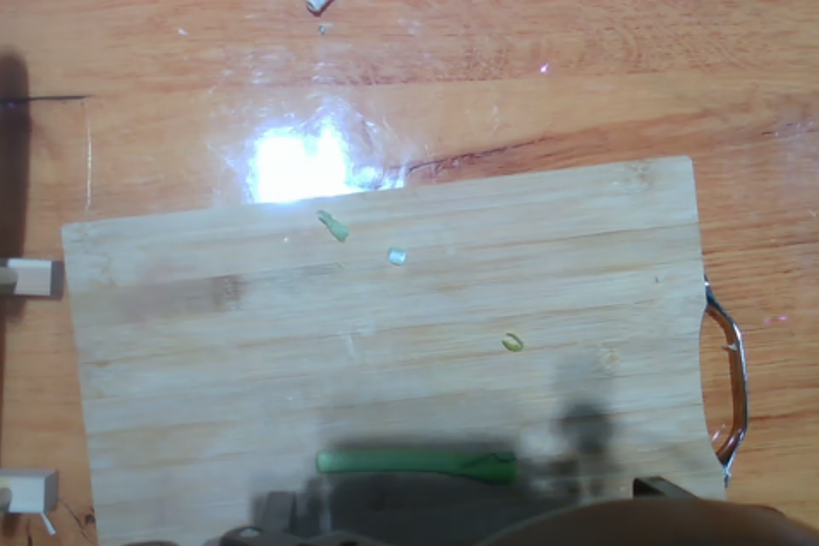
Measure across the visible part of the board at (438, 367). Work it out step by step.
Physical size ≈ 32.4 cm
Opposite edges: (85, 407), (697, 339)
Apparent size = √((697 − 85)² + (407 − 339)²) = 616 px
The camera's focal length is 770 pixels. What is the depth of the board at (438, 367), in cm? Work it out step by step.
Distance from the camera = focal length × physical size / apparent size = 770 × 32.4 / 616 = 40.5 cm
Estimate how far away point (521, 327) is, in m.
0.41
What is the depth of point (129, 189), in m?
0.42
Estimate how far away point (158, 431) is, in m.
0.41
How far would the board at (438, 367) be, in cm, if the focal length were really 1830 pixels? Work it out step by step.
Distance from the camera = focal length × physical size / apparent size = 1830 × 32.4 / 616 = 96.3 cm
